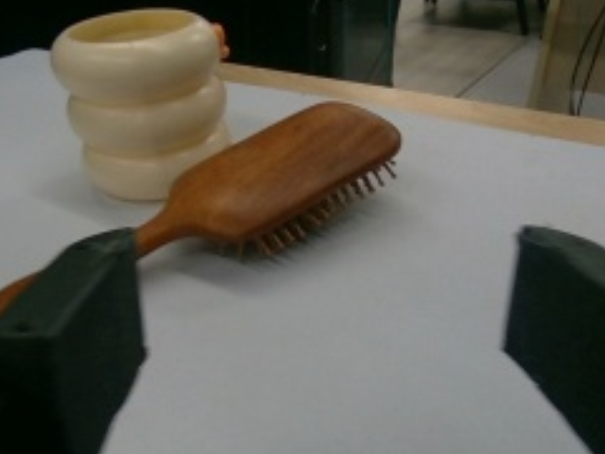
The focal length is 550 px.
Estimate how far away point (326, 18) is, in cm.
165.3
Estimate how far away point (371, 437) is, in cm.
20.9
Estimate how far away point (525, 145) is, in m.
0.40
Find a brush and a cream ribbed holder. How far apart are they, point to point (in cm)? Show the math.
Brush: at (255, 195), depth ≈ 28.3 cm
Cream ribbed holder: at (137, 56), depth ≈ 30.3 cm
Gap across the image ≈ 10.4 cm
Depth gap = 30.3 - 28.3 = 2.0 cm
Distance = √(gap across the image² + depth gap²) = √(10.4² + 2.0²) = 10.6 cm
